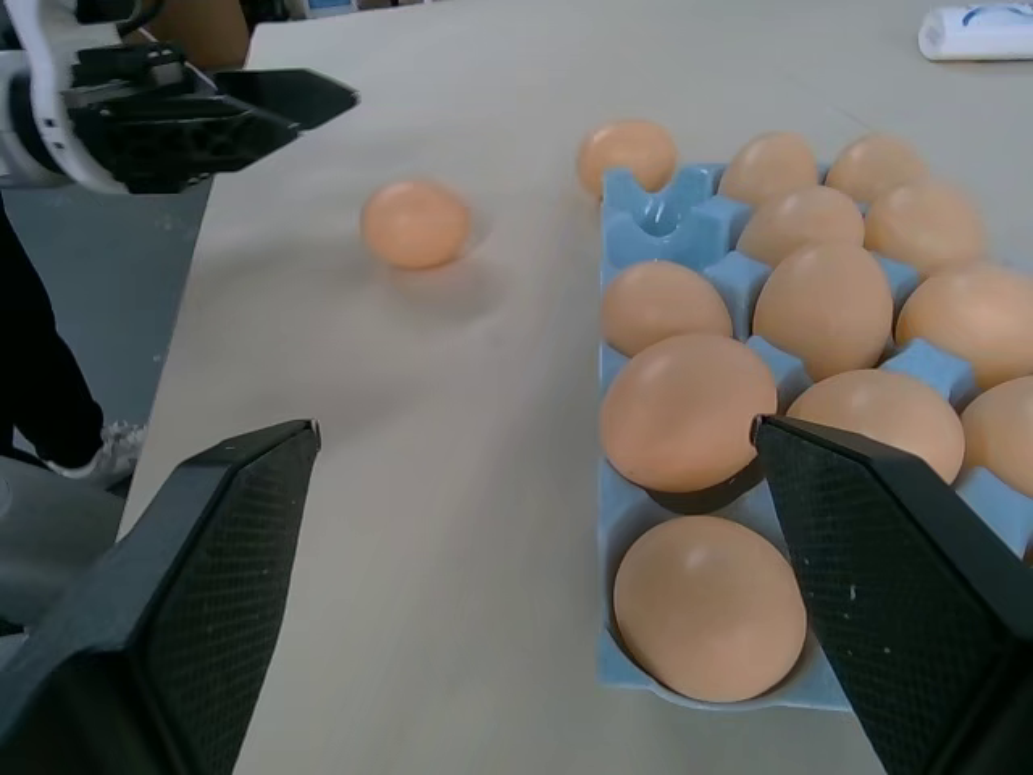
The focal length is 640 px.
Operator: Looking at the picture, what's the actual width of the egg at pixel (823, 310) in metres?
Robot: Best guess: 0.043 m.
